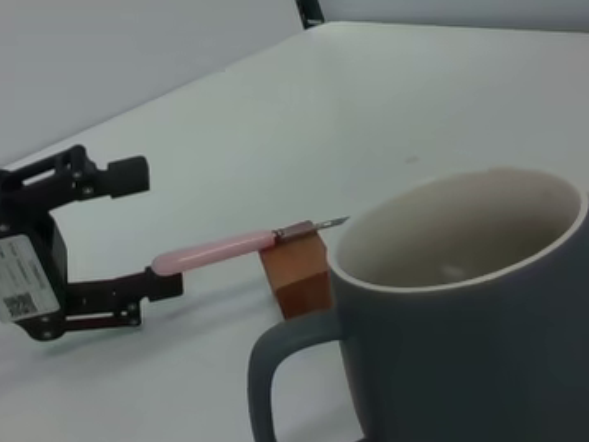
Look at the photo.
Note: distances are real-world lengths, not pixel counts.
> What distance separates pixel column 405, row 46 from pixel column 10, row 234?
Roughly 48.2cm
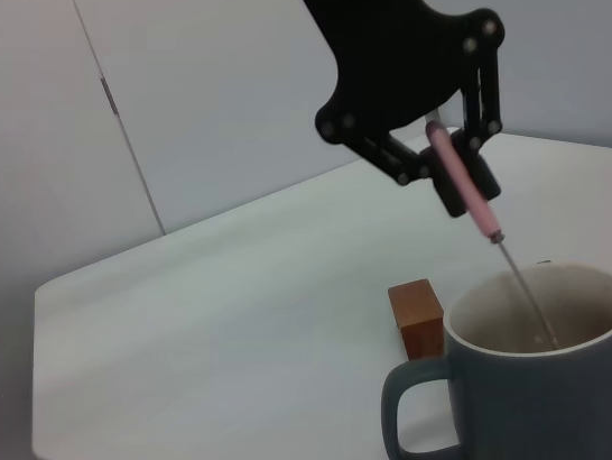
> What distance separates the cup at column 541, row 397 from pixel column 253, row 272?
Roughly 42.7cm
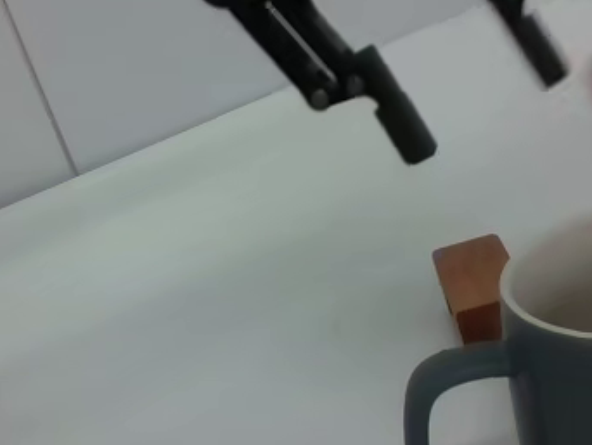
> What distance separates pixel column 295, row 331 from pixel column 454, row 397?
Roughly 10.8cm
